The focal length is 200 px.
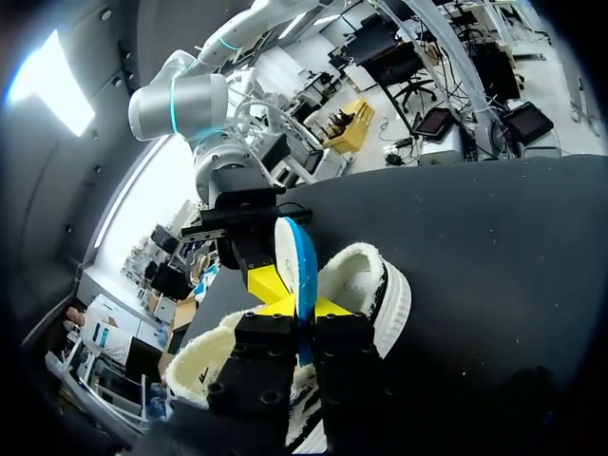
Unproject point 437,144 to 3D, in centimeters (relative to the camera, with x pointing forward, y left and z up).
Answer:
(77.2, -64.0, 38.1)

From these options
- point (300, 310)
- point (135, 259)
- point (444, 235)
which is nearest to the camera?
point (300, 310)

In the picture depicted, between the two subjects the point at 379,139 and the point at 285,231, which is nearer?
the point at 285,231

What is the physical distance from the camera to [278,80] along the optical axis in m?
4.814

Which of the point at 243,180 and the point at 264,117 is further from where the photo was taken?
the point at 264,117

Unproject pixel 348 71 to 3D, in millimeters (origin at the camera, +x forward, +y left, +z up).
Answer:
(2990, -809, 2904)

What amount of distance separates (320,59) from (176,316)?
7.205m

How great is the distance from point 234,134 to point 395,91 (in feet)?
9.248

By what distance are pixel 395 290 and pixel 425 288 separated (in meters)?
0.055

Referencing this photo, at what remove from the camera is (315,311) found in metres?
0.092

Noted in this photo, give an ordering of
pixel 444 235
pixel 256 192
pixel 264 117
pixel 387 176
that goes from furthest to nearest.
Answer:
pixel 264 117 → pixel 387 176 → pixel 256 192 → pixel 444 235

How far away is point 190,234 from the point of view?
157mm

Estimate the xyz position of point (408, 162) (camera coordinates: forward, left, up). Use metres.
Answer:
(1.346, -0.788, 0.460)

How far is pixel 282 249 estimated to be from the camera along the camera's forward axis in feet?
0.398

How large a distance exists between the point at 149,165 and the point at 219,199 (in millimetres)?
4886

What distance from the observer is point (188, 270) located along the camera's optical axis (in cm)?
128.2

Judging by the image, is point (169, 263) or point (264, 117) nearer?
point (264, 117)

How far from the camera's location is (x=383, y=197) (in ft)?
0.789

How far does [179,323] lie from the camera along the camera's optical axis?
1002mm

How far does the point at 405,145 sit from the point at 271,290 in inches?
70.09

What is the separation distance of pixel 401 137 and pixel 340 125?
738mm

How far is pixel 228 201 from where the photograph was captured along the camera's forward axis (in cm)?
18.1

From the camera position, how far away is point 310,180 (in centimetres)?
150.4
